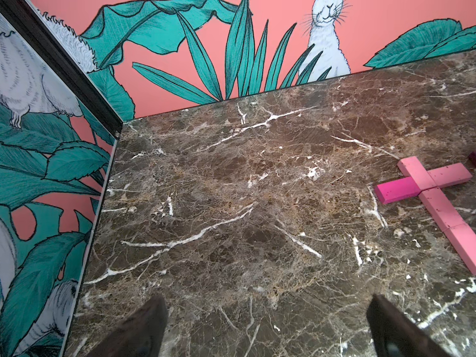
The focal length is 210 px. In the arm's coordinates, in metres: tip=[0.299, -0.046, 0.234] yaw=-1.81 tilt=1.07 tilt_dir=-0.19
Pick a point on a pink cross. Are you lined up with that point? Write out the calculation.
Pink cross: at (423, 183)
Where the gripper would land, going straight down: (281, 330)
Gap right in the picture ≈ 0.238 m
Gap up in the picture ≈ 0.187 m
Picture right, in the arm's axes = (cos(yaw), sin(yaw)) = (cos(-1.81), sin(-1.81)) = (-0.237, -0.972)
Picture up, in the arm's axes = (-sin(yaw), cos(yaw)) = (0.972, -0.237)
Move = gap right · picture right + gap up · picture up = 0.238 · (-0.237, -0.972) + 0.187 · (0.972, -0.237) = (0.125, -0.276) m
New position = tip + move = (0.299, -0.046) + (0.125, -0.276) = (0.424, -0.322) m
Distance to move = √(0.125² + (-0.276)²) = 0.303 m
Lined up (within 0.02 m)? 0.303 ≥ 0.02, so no
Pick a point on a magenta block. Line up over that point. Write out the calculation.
Magenta block: at (402, 188)
Where the gripper would land, going straight down: (281, 330)
Gap right in the picture ≈ 0.203 m
Gap up in the picture ≈ 0.180 m
Picture right, in the arm's axes = (cos(yaw), sin(yaw)) = (cos(-1.81), sin(-1.81)) = (-0.237, -0.972)
Picture up, in the arm's axes = (-sin(yaw), cos(yaw)) = (0.972, -0.237)
Move = gap right · picture right + gap up · picture up = 0.203 · (-0.237, -0.972) + 0.180 · (0.972, -0.237) = (0.127, -0.240) m
New position = tip + move = (0.299, -0.046) + (0.127, -0.240) = (0.426, -0.286) m
Distance to move = √(0.127² + (-0.240)²) = 0.272 m
Lined up before moving (within 0.02 m)? 0.272 ≥ 0.02, so no
